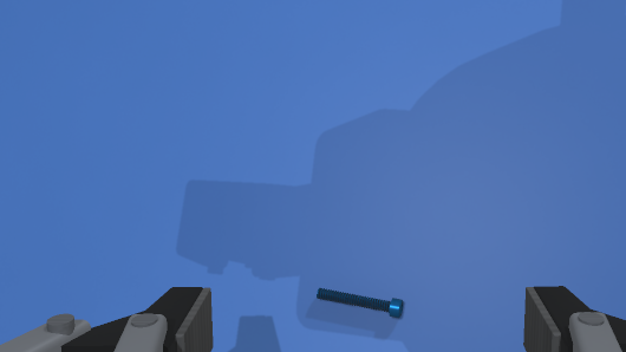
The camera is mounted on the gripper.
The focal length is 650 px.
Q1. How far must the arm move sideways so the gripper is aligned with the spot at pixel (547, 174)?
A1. Right: 47 millimeters.

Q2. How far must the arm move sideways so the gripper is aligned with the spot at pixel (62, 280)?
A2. Left: 89 millimeters.

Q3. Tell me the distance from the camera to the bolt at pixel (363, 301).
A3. 166 millimeters.

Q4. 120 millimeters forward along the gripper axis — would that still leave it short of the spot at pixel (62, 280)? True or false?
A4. False.

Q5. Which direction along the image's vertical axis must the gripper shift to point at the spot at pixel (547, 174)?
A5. Up.

